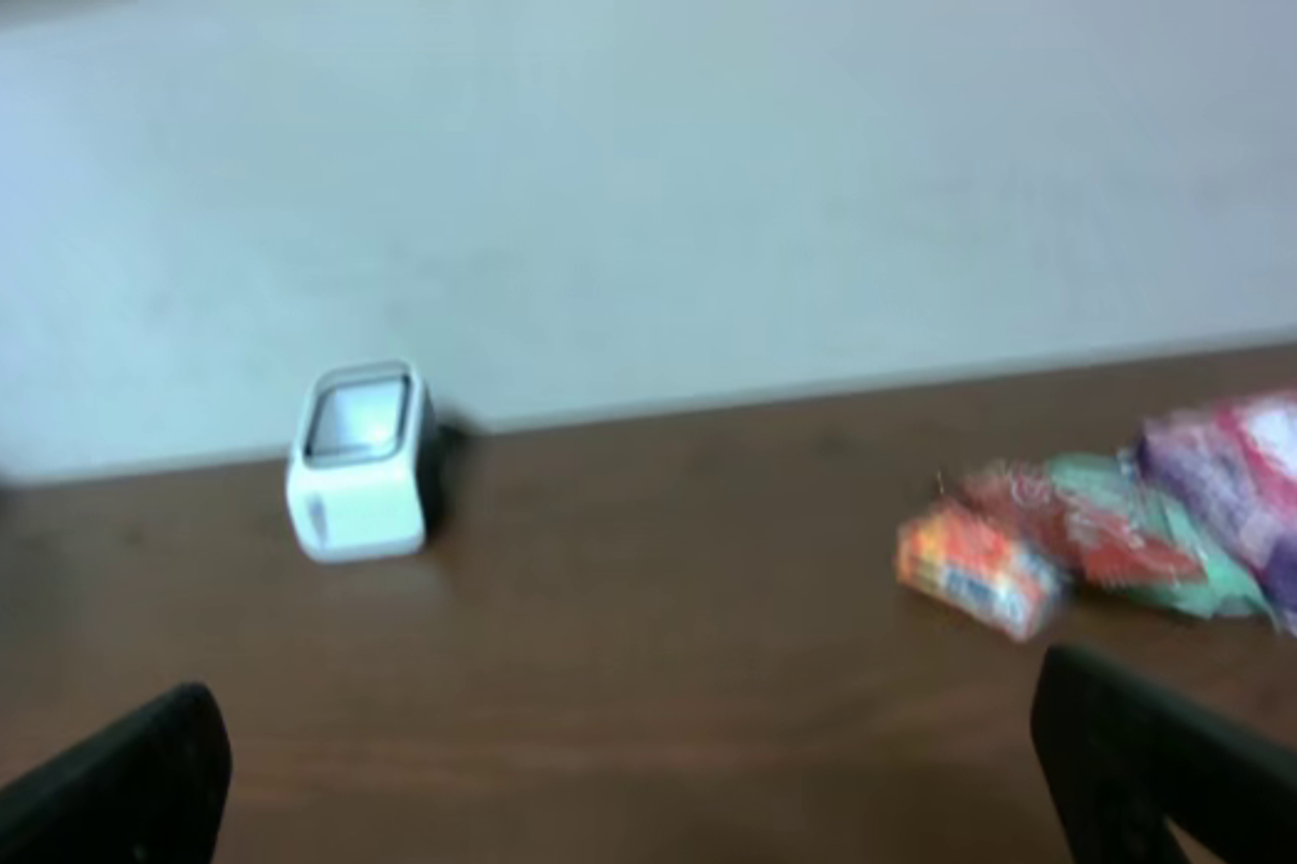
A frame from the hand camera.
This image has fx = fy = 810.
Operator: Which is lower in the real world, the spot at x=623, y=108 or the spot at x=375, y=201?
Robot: the spot at x=375, y=201
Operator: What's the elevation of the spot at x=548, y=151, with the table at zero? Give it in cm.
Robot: 21.6 centimeters
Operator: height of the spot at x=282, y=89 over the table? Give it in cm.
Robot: 28.5 centimeters
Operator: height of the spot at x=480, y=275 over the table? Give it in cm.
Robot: 13.3 centimeters
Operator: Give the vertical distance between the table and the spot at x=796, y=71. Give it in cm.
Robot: 24.3 centimeters
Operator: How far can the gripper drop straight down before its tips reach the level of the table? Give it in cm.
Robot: 23.4 centimeters
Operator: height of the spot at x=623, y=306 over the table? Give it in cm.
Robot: 9.4 centimeters
